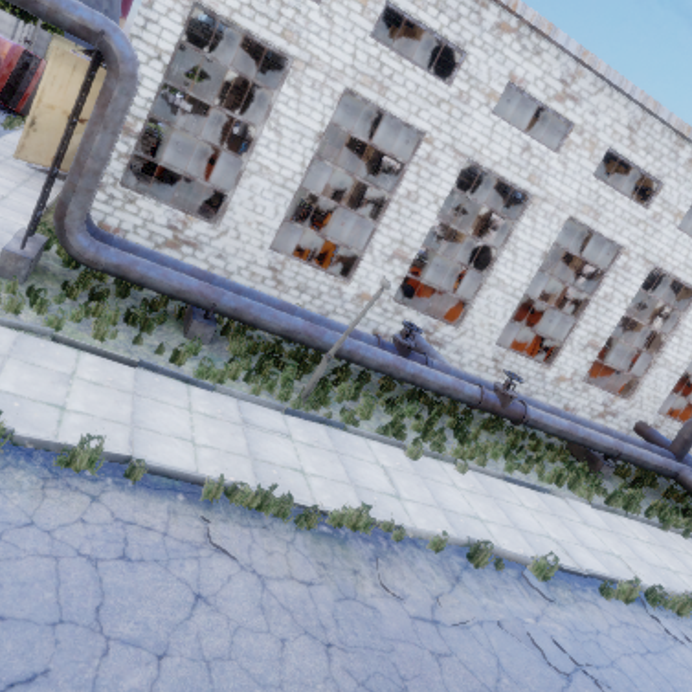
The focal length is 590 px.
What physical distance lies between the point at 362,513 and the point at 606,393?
56.0 ft

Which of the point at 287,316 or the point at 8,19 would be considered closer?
the point at 287,316

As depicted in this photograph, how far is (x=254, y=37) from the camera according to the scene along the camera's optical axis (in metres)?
14.9

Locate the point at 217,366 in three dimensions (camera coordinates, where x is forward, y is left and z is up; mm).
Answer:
(12563, 2760, -382)

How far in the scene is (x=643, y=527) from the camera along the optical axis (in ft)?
54.3

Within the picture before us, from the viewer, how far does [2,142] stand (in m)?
21.7

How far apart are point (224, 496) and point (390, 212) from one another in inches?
464

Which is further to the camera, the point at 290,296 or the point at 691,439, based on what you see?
the point at 691,439

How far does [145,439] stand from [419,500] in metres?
5.33

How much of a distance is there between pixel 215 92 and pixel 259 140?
18.3 meters

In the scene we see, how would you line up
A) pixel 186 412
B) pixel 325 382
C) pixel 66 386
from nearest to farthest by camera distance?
pixel 66 386 < pixel 186 412 < pixel 325 382

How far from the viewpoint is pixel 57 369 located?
9420 mm

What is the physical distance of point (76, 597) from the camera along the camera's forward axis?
235 inches

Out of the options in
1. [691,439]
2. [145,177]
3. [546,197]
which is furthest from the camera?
[145,177]

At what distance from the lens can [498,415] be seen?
1682cm

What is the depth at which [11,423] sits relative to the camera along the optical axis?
7.75 meters

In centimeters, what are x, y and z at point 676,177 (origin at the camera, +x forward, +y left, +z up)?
(2050, -1161, 602)

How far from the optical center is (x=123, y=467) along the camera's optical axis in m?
8.08

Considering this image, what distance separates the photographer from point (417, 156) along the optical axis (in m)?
17.5

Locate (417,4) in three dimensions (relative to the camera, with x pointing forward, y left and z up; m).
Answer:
(15.61, -1.98, 9.52)

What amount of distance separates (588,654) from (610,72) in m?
16.3

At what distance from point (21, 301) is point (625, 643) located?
1192 cm
